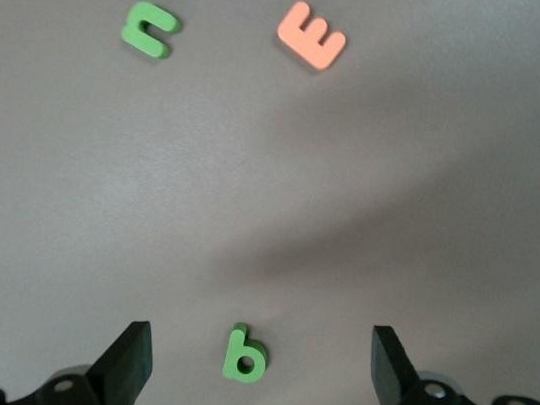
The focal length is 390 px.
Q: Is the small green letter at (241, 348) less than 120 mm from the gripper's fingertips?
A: yes
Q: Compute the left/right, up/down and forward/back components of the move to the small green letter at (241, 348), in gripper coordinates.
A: left: 16 mm, down: 31 mm and forward: 59 mm
